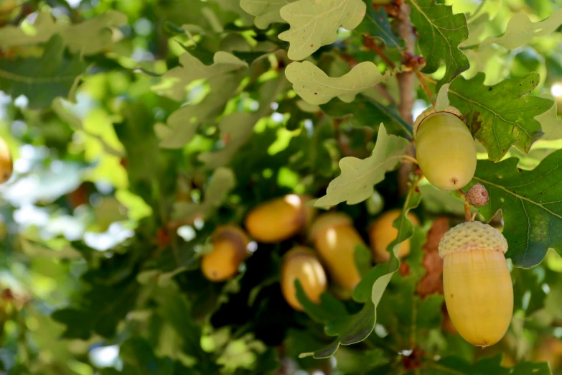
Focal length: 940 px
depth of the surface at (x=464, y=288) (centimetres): 23.4
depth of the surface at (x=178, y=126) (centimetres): 31.4
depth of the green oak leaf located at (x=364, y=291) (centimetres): 27.4
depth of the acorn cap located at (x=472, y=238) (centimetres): 24.1
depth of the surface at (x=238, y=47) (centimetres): 29.5
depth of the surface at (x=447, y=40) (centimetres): 25.8
